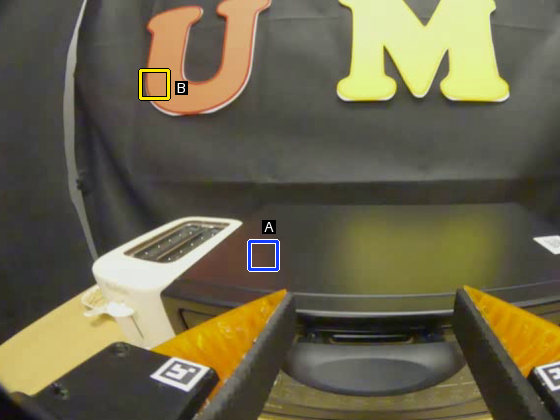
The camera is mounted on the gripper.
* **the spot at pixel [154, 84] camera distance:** 64.0 cm
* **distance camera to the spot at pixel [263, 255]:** 25.4 cm
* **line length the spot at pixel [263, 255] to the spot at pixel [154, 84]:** 59.8 cm
